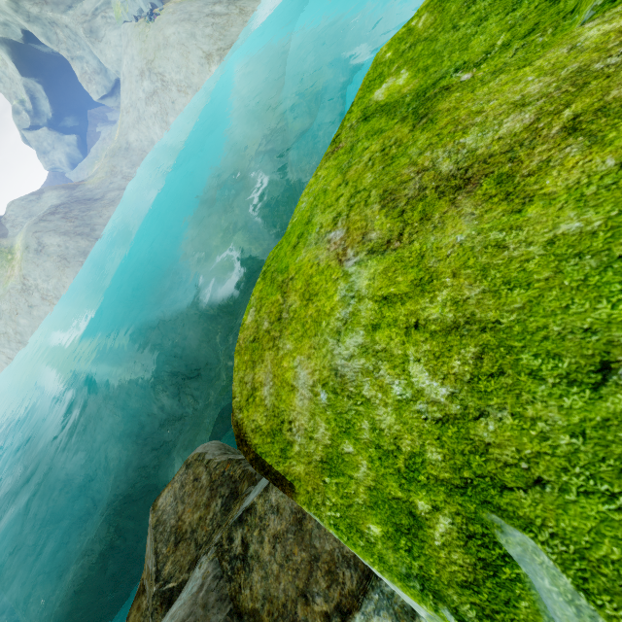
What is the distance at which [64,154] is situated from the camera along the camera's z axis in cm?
5012

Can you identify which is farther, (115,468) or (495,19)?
(115,468)

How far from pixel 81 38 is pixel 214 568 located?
5740cm

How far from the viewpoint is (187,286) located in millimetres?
23969

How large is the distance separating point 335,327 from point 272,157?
25066mm

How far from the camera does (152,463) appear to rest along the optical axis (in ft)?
67.2

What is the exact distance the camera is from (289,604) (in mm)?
2375

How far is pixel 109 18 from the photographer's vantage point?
3641cm

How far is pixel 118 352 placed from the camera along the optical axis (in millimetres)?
22406

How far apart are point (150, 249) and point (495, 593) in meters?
29.4

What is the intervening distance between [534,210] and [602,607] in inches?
37.3

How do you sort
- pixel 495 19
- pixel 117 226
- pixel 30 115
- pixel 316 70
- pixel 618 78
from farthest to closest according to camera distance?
1. pixel 30 115
2. pixel 117 226
3. pixel 316 70
4. pixel 495 19
5. pixel 618 78

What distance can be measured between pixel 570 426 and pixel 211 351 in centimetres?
2302

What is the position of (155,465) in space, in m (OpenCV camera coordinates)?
(-10.10, 10.04, 20.27)

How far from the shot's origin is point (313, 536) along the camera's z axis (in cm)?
249

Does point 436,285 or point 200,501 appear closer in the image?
point 436,285

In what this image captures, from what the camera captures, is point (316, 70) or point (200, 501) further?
point (316, 70)

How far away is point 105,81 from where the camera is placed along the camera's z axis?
41688 millimetres

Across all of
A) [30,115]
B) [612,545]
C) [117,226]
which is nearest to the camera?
[612,545]

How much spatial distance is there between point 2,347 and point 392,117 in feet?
125

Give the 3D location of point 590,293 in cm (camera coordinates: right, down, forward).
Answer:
(67, -4, 75)

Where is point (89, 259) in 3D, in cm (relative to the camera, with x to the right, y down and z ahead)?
(-1948, -458, 2741)

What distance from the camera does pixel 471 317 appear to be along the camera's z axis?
0.95m
